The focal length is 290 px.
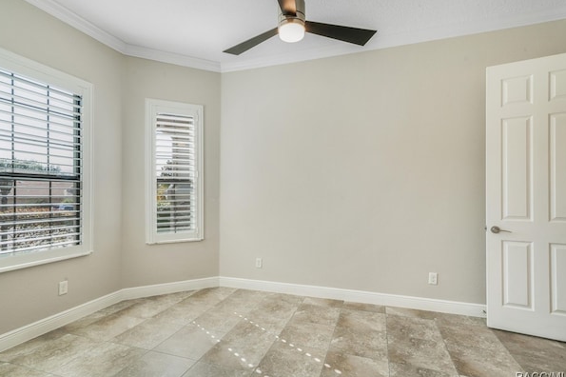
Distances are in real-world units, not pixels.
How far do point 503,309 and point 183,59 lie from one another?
437 centimetres

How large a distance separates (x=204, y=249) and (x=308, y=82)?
252 centimetres

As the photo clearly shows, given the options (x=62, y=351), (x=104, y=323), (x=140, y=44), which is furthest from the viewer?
(x=140, y=44)

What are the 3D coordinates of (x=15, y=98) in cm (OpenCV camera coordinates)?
(-221, -74, 235)

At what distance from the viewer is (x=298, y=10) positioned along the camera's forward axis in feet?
6.74

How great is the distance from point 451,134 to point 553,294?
65.1 inches

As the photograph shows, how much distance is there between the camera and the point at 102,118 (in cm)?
315

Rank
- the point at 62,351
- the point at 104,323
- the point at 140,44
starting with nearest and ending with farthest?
the point at 62,351 < the point at 104,323 < the point at 140,44

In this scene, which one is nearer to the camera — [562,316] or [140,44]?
[562,316]

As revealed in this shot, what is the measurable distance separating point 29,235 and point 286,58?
10.4 ft

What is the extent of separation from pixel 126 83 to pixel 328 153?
257 centimetres

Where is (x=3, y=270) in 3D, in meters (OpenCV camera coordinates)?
(-2.22, 0.65, 2.27)

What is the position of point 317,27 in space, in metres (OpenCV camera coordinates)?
(0.27, -1.28, 2.26)

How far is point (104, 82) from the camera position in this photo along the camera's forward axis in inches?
125

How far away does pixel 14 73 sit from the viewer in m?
2.34

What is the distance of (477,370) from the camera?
2064mm

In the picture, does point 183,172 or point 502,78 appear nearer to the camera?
point 502,78

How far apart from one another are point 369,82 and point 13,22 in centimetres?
334

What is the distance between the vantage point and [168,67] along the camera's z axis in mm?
3567

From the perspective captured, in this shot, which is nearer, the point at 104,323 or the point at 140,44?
the point at 104,323

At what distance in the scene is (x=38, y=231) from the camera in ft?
8.31

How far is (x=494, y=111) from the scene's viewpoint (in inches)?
105

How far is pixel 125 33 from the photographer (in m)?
3.12
